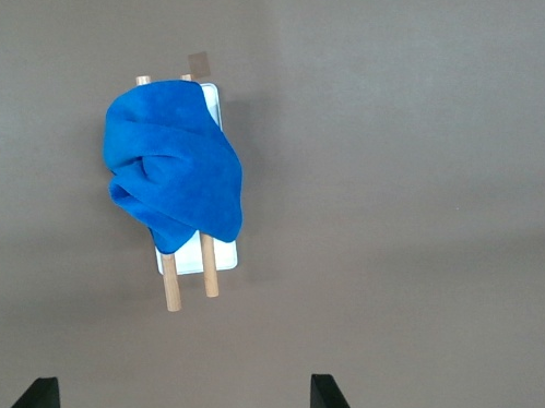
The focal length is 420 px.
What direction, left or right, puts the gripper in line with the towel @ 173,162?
Left.
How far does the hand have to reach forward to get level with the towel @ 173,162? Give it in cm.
24.4 centimetres.
